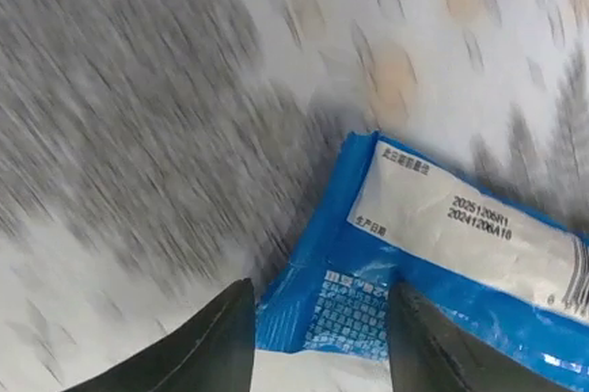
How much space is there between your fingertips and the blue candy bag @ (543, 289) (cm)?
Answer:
6cm
